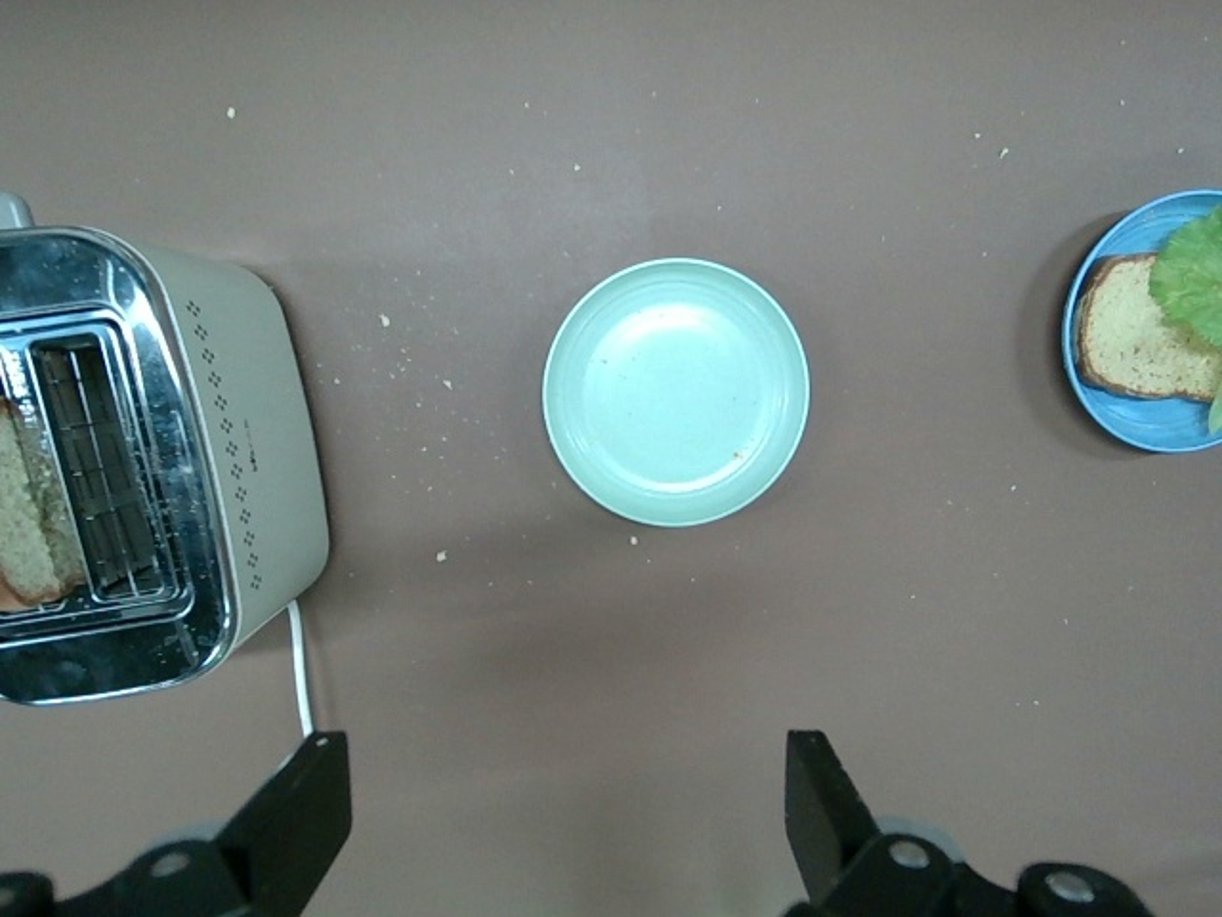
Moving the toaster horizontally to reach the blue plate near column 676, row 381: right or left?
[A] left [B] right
[B]
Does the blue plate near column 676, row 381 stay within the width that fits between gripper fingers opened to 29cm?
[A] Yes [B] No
[A]
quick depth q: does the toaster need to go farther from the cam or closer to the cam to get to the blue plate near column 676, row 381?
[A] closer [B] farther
[B]
